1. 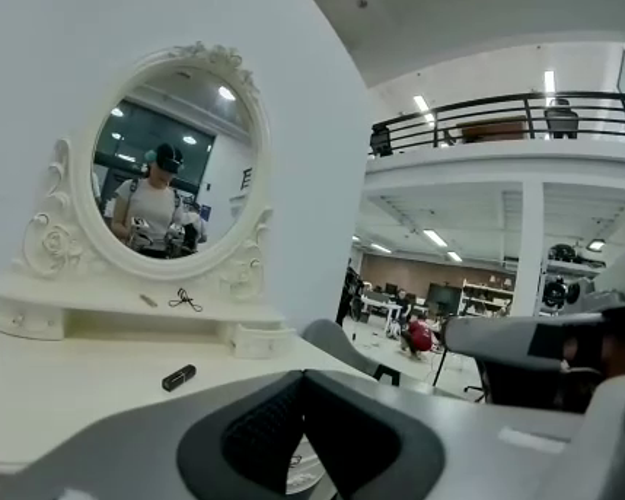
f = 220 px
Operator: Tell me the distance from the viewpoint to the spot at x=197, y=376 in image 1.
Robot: 14.0 inches
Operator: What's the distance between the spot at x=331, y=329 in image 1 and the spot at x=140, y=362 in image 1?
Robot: 31.6 inches
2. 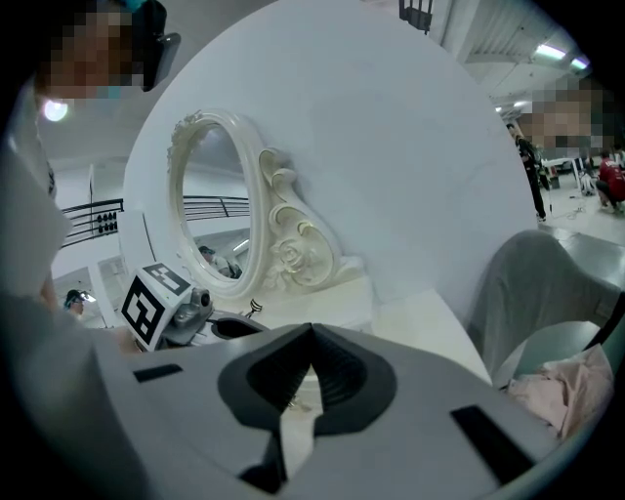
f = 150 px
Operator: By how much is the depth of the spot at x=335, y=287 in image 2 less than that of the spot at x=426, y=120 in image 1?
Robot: 109.0 inches
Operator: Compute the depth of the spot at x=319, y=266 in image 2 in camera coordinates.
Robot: 11.7 inches
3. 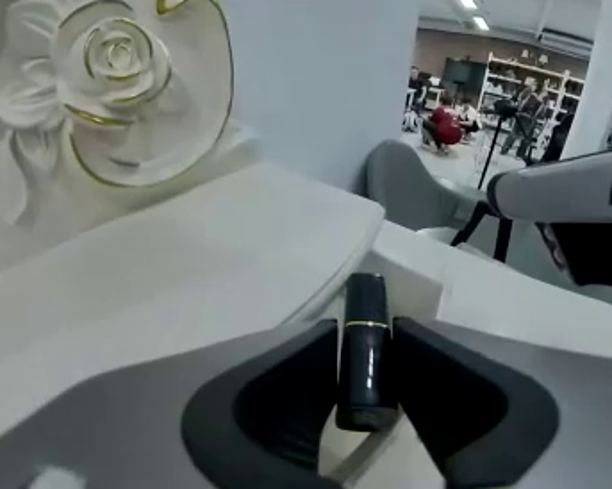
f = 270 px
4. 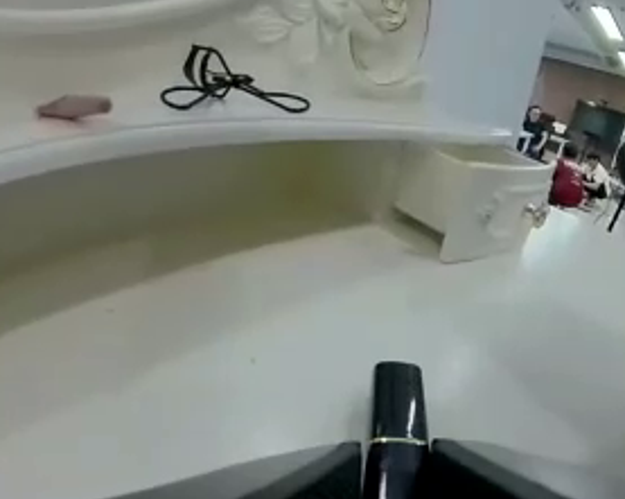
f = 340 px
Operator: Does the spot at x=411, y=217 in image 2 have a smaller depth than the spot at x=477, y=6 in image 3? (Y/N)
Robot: Y
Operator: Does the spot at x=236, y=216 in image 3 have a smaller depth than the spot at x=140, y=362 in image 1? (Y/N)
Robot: Y
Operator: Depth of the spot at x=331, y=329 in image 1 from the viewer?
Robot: 39.0 inches
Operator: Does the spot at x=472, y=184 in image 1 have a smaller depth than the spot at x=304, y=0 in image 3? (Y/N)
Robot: N
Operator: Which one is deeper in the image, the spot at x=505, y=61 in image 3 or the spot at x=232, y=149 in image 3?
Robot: The spot at x=505, y=61 in image 3
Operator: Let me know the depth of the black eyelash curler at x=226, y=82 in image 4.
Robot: 8.5 inches
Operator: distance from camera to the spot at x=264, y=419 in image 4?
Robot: 5.0 inches
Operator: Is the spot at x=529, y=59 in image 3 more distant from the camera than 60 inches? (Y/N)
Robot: Y
